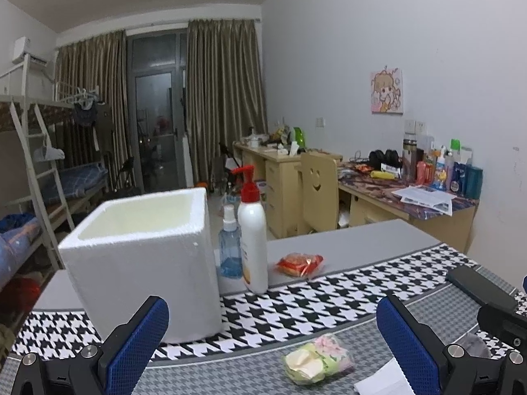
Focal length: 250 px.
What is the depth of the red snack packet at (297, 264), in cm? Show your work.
Actual size ≈ 7.6 cm
Edges: (277, 263), (319, 266)
Apparent size = √((319 - 277)² + (266 - 263)²) = 42 px
Distance = focal length · actual size / apparent size = 250 · 7.6 / 42 = 45.2 cm
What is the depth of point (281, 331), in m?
0.319
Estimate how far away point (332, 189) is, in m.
1.142
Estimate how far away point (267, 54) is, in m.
3.112
